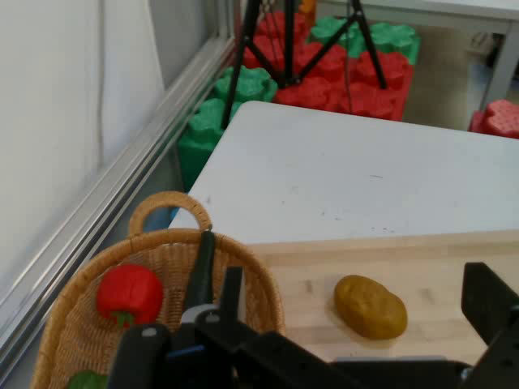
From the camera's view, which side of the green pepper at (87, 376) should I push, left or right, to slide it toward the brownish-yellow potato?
left

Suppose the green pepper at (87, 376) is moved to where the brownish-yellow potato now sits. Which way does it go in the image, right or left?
right

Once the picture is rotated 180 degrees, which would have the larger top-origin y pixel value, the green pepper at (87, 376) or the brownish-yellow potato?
the brownish-yellow potato

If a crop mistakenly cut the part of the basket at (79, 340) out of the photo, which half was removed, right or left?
left

